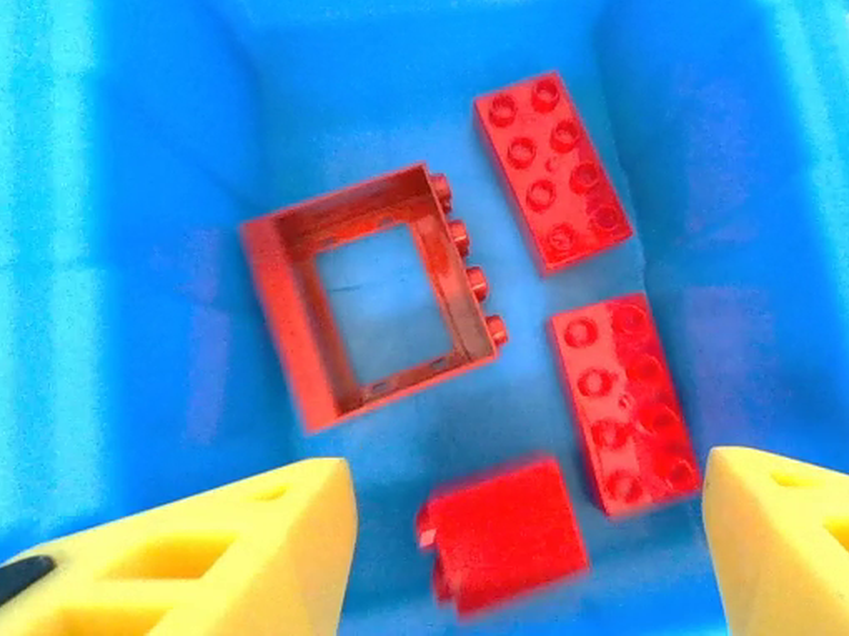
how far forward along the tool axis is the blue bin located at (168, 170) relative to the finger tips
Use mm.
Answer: Estimated 69 millimeters.
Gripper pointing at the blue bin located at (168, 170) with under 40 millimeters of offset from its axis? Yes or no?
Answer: no
